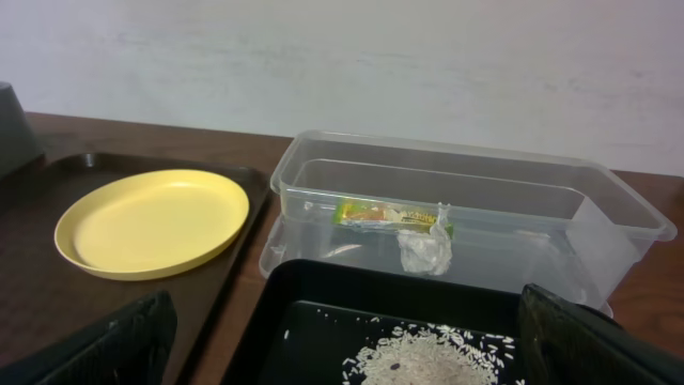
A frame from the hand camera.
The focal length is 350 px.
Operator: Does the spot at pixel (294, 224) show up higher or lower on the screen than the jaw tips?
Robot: higher
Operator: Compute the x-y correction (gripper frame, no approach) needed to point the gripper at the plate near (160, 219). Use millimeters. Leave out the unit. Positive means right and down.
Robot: -198, 115
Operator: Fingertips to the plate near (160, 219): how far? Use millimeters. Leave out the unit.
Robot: 345
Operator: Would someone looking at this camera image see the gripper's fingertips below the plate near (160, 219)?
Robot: yes
